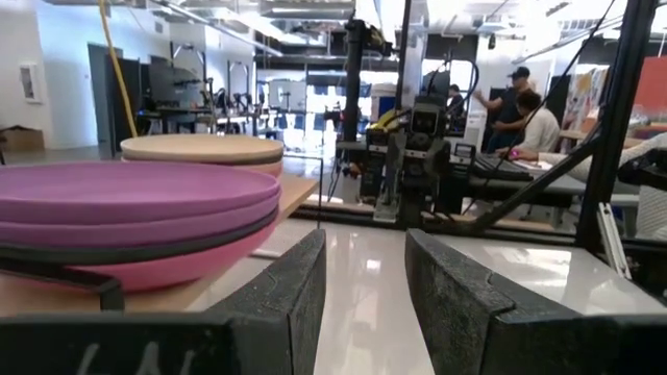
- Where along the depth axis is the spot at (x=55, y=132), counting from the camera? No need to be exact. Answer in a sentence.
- Its depth is about 16 ft.
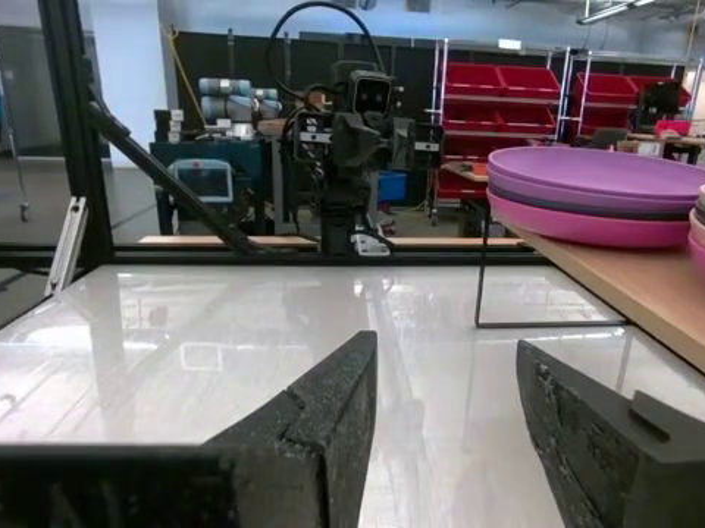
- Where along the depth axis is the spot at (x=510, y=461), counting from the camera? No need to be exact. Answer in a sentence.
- Its depth is about 1 ft.
